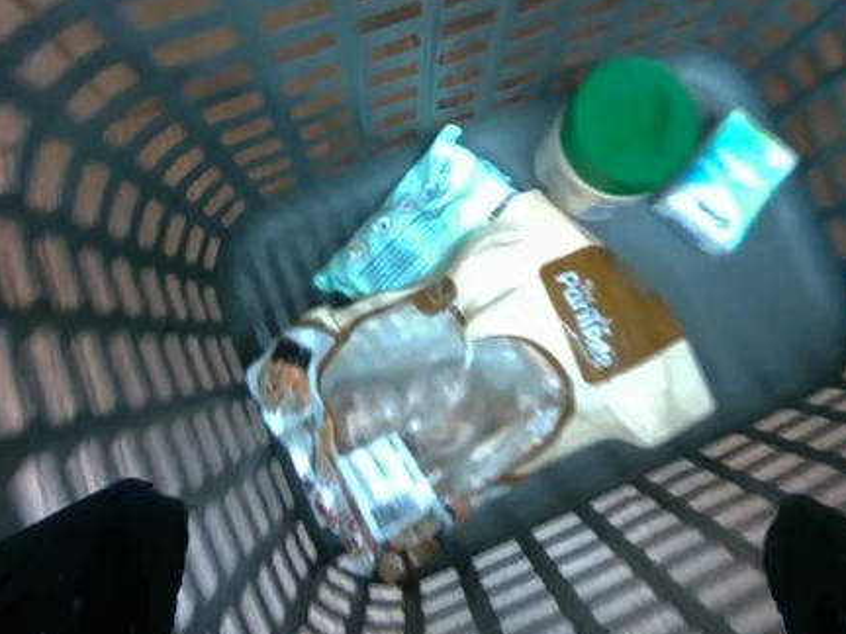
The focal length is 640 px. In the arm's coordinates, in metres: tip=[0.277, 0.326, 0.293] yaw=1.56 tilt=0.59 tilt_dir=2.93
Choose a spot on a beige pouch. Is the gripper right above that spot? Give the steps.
Beige pouch: pixel (594, 343)
Where the gripper would land: (403, 416)
Offset right in the image: about 0.096 m
Offset up in the image: about 0.039 m
Image right, in the arm's axes = (cos(yaw), sin(yaw)) = (cos(1.56), sin(1.56)) = (0.011, 1.000)
Image up, in the arm's axes = (-sin(yaw), cos(yaw)) = (-1.000, 0.011)
Move = offset right * image right + offset up * image up = 0.096 * (0.011, 1.000) + 0.039 * (-1.000, 0.011) = (-0.038, 0.096) m
New position = tip + move = (0.277, 0.326) + (-0.038, 0.096) = (0.239, 0.422) m
Length of the move = sqrt((-0.038)^2 + 0.096^2) = 0.103 m
Lined up (within 0.02 m)? 0.103 >= 0.02, so no
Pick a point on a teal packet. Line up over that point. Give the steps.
Teal packet: pixel (408, 218)
Where the gripper would land: (403, 416)
Offset right in the image: about 0.000 m
Offset up in the image: about 0.108 m
Image right, in the arm's axes = (cos(yaw), sin(yaw)) = (cos(1.56), sin(1.56)) = (0.011, 1.000)
Image up, in the arm's axes = (-sin(yaw), cos(yaw)) = (-1.000, 0.011)
Move = offset right * image right + offset up * image up = 0.000 * (0.011, 1.000) + 0.108 * (-1.000, 0.011) = (-0.108, 0.001) m
New position = tip + move = (0.277, 0.326) + (-0.108, 0.001) = (0.169, 0.327) m
Length of the move = sqrt((-0.108)^2 + 0.001^2) = 0.108 m
Already lined up (within 0.02 m)? 0.108 >= 0.02, so no
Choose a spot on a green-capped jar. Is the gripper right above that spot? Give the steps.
Green-capped jar: pixel (627, 128)
Where the gripper would land: (403, 416)
Offset right in the image: about 0.107 m
Offset up in the image: about 0.147 m
Image right, in the arm's axes = (cos(yaw), sin(yaw)) = (cos(1.56), sin(1.56)) = (0.011, 1.000)
Image up, in the arm's axes = (-sin(yaw), cos(yaw)) = (-1.000, 0.011)
Move = offset right * image right + offset up * image up = 0.107 * (0.011, 1.000) + 0.147 * (-1.000, 0.011) = (-0.146, 0.109) m
New position = tip + move = (0.277, 0.326) + (-0.146, 0.109) = (0.131, 0.435) m
Length of the move = sqrt((-0.146)^2 + 0.109^2) = 0.182 m
Lined up (within 0.02 m)? 0.182 >= 0.02, so no
